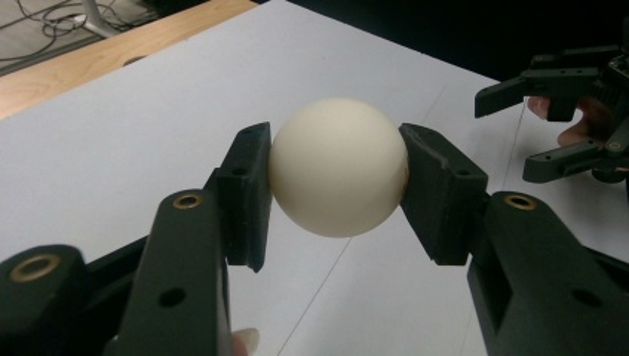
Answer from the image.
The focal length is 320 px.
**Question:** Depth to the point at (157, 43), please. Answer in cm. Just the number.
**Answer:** 43.5

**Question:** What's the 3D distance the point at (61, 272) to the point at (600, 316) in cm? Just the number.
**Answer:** 8.8

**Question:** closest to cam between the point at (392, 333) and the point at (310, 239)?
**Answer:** point at (392, 333)

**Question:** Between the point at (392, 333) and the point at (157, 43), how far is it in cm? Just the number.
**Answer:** 45.0

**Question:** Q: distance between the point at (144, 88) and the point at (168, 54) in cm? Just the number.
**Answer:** 7.7

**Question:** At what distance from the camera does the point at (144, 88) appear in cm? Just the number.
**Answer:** 33.0

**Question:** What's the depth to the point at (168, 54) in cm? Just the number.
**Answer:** 38.3

